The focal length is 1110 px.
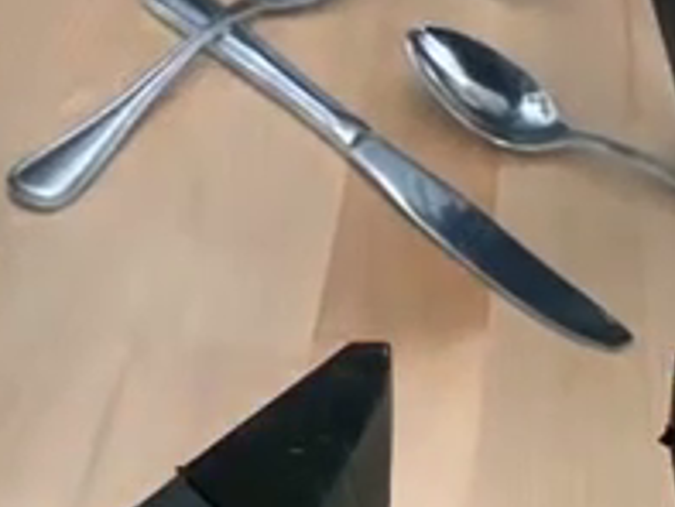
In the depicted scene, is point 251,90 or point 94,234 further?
point 251,90

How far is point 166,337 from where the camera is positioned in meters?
0.302

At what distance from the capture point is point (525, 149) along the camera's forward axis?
0.363m

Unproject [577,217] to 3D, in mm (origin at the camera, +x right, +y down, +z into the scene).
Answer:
(76, -11, 345)

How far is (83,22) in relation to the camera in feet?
1.272

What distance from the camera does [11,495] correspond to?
26.8 centimetres

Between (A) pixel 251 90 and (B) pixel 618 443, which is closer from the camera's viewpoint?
(B) pixel 618 443

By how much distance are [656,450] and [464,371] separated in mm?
54

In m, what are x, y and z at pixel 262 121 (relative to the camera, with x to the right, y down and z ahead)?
(-0.024, -0.043, 0.362)

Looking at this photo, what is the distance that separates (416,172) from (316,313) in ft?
0.211

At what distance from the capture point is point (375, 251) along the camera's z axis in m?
0.328

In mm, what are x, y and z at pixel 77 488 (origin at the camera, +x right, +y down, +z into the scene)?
(-62, 56, 270)

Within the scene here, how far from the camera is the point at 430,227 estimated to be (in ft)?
1.097

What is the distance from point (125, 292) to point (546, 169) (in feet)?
0.462

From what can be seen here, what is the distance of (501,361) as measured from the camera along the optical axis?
0.306 m

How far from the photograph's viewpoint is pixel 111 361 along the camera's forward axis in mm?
295

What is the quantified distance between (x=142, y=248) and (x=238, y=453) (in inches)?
9.63

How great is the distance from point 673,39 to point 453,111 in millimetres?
78

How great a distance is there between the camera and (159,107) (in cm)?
36.3

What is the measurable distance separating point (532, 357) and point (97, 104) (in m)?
0.161
